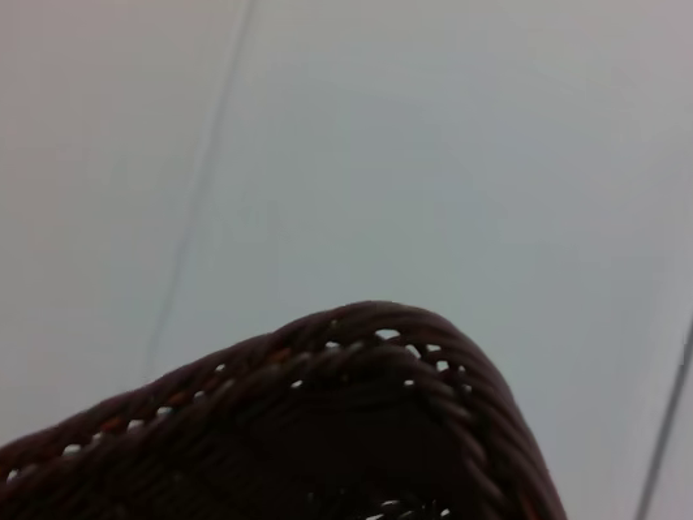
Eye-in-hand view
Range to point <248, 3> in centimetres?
Roughly 60.8 cm
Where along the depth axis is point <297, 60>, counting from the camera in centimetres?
Roughly 60.0 cm
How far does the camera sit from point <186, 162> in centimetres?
Roughly 60.8 cm
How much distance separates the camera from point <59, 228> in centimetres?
Roughly 63.4 cm
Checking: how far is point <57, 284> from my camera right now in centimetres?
Roughly 63.2 cm
